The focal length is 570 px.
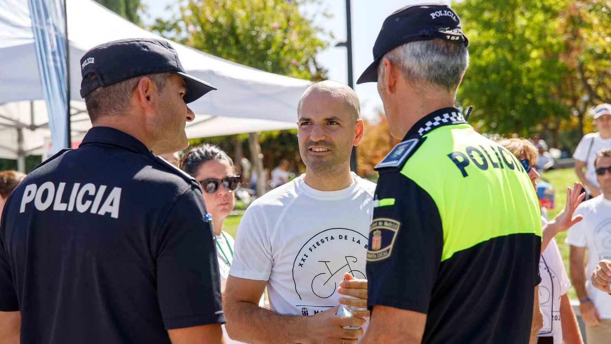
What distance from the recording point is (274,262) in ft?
8.60

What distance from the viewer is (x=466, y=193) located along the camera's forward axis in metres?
1.62

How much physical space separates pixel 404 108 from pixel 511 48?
95.4 ft

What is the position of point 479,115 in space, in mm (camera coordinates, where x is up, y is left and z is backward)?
(3053, -9438, -30656)

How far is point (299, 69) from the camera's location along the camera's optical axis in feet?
60.3

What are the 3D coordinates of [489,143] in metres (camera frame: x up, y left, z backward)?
(0.09, -0.59, -1.80)

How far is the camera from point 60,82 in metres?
3.77

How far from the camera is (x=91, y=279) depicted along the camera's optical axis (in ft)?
5.42

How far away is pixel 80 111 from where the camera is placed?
5.94 m

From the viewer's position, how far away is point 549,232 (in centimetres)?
311

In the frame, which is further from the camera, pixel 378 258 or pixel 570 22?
pixel 570 22

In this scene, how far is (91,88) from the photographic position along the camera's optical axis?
1803 mm

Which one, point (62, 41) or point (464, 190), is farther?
point (62, 41)

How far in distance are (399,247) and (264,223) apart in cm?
119

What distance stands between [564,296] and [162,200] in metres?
2.90

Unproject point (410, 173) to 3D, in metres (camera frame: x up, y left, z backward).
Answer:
(0.00, -0.30, -1.60)

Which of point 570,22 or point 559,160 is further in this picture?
point 559,160

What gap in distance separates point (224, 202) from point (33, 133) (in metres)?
4.70

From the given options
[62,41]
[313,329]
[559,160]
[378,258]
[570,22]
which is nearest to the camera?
[378,258]

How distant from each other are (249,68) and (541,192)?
135 inches

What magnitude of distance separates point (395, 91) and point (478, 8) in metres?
29.9

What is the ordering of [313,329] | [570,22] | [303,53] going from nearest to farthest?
[313,329], [570,22], [303,53]

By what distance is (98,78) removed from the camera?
5.81 ft
